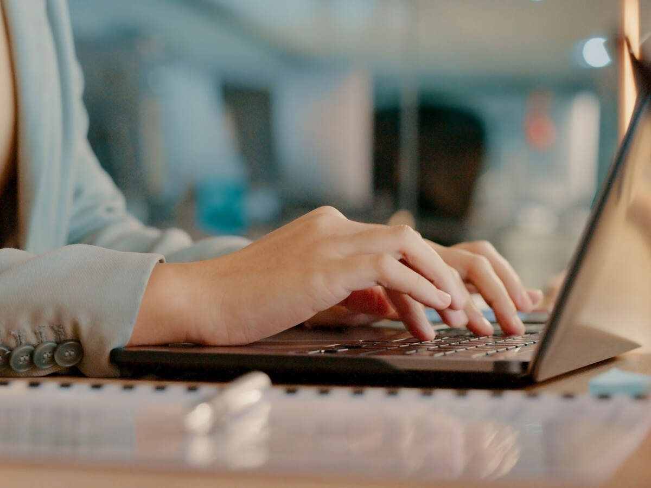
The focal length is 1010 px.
- What is the distance between the camera and the laptop keyboard located at <433, 347> (feet)?
= 1.9
- What is the distance between the camera and the blurred chair located at <435, 166> (feet)?
= 9.1
